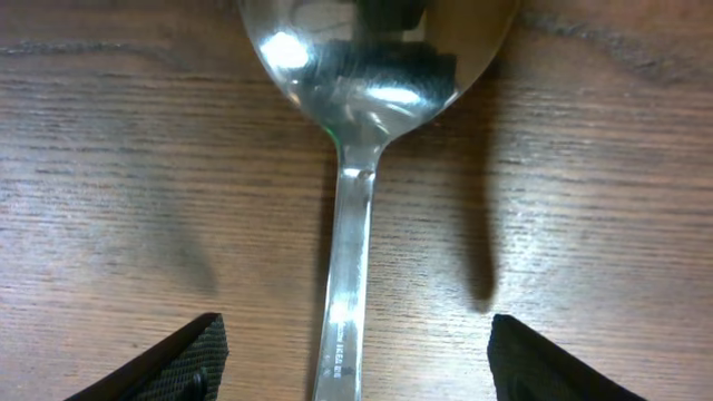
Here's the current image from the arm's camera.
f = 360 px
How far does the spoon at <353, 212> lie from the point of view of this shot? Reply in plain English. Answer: The image puts the spoon at <353, 212> at a depth of 3.3 in.
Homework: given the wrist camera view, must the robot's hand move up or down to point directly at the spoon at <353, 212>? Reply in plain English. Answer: In the wrist camera image, pointing straight at the spoon at <353, 212> requires the gripper to move up.
